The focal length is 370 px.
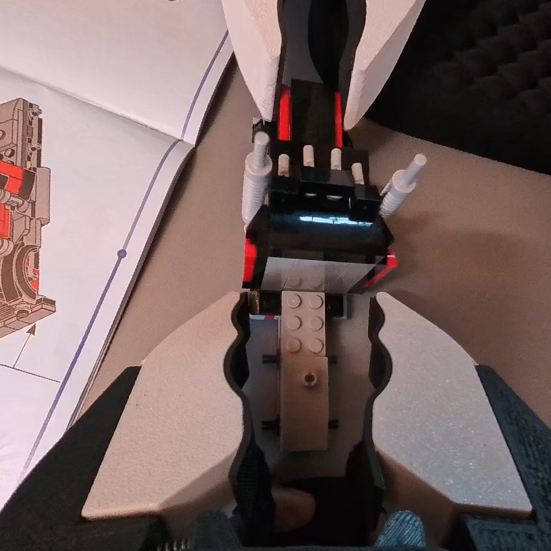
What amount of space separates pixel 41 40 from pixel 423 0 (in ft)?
0.489

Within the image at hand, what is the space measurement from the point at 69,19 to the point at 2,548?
195 mm

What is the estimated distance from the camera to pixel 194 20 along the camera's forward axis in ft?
0.613

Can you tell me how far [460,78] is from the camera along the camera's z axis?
17.0 cm

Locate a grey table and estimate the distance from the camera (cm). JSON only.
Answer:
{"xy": [490, 265], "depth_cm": 16.6}

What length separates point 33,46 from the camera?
173 mm

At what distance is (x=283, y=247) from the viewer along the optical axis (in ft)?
0.350

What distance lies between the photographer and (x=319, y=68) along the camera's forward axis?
18.6cm

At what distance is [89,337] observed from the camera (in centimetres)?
13.8

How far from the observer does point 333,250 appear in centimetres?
10.7

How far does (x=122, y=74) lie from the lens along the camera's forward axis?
0.174 metres

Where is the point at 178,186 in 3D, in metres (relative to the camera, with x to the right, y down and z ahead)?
(-0.038, -0.034, 0.162)

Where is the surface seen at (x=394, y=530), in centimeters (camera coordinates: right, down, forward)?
(1.9, 4.0, 5.1)

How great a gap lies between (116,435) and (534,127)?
0.681ft
